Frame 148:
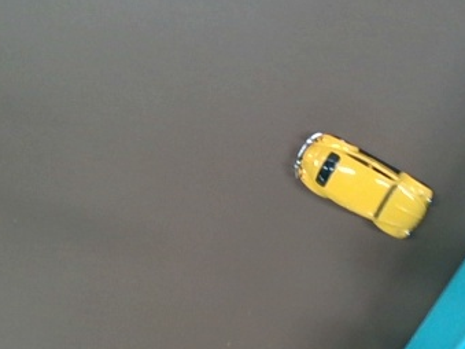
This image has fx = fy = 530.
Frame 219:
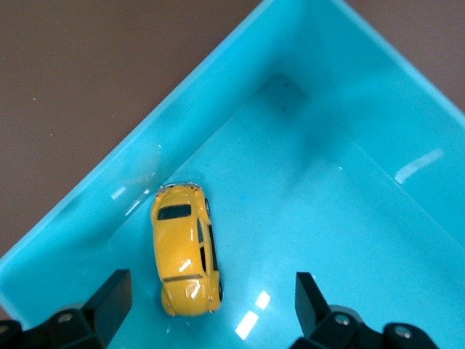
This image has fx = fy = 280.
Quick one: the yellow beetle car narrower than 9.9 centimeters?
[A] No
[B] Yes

[B] Yes

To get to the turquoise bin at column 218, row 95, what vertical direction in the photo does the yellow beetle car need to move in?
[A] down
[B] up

[B] up

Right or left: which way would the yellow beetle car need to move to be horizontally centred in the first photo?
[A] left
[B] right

[A] left

